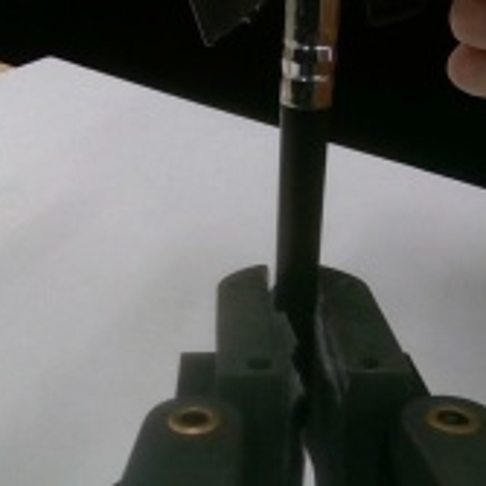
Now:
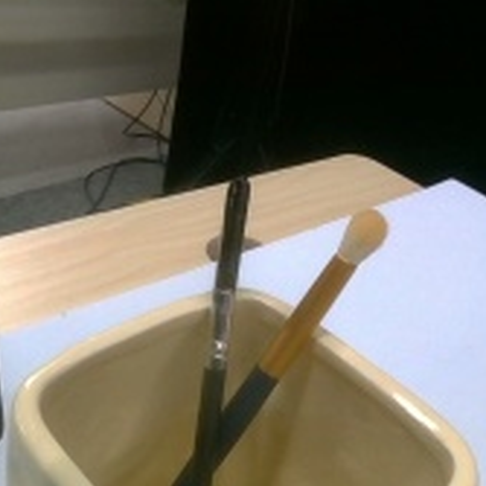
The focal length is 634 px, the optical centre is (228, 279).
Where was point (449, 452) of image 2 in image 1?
out of view
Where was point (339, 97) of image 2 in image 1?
[17, 24]
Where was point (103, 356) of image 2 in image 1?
out of view
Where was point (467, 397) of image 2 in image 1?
out of view
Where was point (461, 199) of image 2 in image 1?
[54, 71]
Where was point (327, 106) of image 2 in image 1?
[10, 35]
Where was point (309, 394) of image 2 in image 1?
out of view
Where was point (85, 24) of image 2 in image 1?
out of view
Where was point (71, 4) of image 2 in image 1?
out of view
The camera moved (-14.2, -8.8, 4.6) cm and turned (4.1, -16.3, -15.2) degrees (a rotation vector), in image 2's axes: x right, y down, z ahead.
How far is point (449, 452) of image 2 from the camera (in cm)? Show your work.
In image 1: out of view, so can't triangulate
Estimated depth ≈ 14.0 cm
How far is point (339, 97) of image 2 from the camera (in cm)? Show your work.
In image 1: (17, 24)
Lens distortion: small
Without the rotation = (17, 24) rotated by (-4.1, 16.3, 15.2) degrees = (268, 63)
Shift in x = 268 − 339 = -71 px
Pixels from centre = 268 − 228 = 40 px
Depth = (focal length × move right − pixels from centre × move ahead) ÷ shift = (634 × (-14.2) − 40 × 4.6) ÷ (-71) = (-9002.8 − 184) ÷ (-71) = -9186.8 ÷ (-71) = 129.4 cm
